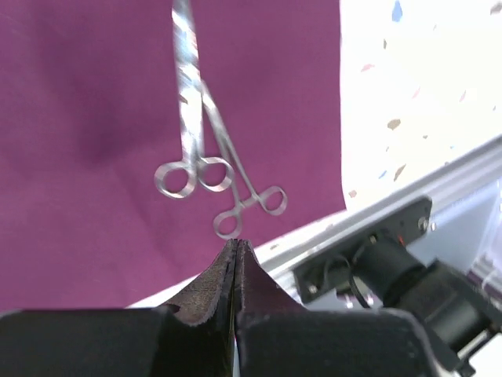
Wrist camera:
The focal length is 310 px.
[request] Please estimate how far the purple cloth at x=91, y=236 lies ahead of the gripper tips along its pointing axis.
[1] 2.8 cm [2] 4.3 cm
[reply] [2] 4.3 cm
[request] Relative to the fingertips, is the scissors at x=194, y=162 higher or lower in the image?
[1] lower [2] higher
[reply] [2] higher
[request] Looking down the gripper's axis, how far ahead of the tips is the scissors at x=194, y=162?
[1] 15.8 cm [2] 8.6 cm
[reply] [2] 8.6 cm
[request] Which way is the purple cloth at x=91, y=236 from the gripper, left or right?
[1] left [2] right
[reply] [1] left
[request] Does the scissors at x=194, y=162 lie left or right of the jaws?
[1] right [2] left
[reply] [2] left
